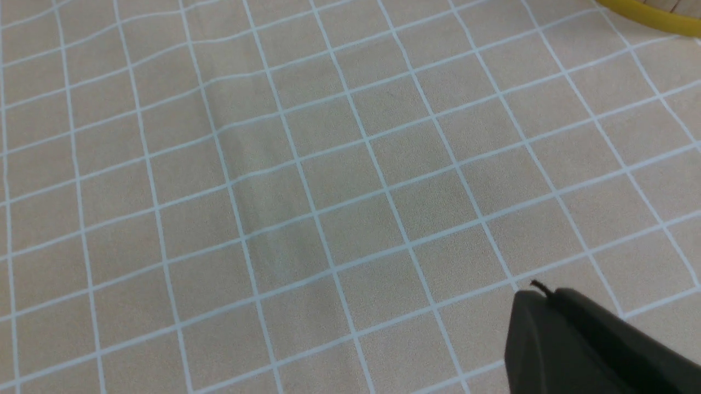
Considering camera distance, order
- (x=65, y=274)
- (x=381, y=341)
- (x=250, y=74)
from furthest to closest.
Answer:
1. (x=250, y=74)
2. (x=65, y=274)
3. (x=381, y=341)

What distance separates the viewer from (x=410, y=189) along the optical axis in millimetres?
319

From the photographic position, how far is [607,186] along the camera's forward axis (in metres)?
0.31

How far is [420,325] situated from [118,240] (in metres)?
0.20

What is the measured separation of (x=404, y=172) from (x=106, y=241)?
0.20m

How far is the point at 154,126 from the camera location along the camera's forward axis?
35.3 cm

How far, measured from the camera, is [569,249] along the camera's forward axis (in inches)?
11.65

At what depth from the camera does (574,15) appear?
1.182 ft

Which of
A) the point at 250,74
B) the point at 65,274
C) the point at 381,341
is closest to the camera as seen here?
the point at 381,341

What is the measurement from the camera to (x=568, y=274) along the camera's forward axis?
29.1cm

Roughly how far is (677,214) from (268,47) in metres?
0.30

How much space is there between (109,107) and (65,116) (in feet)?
0.11

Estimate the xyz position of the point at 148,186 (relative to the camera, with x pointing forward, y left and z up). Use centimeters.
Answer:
(33.5, 13.9, 1.1)

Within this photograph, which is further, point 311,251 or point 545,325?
point 311,251

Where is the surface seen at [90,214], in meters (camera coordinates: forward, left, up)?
(0.331, 0.175, -0.008)

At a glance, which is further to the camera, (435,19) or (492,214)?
(435,19)

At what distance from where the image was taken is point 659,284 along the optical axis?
0.933 feet

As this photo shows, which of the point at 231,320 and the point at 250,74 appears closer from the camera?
the point at 231,320

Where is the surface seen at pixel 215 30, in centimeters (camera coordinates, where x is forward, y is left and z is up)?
(38.3, 10.6, 13.3)

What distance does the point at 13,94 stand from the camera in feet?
1.24

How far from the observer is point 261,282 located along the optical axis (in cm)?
30.3

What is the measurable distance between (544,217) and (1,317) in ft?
1.12

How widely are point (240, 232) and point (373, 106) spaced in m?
0.12
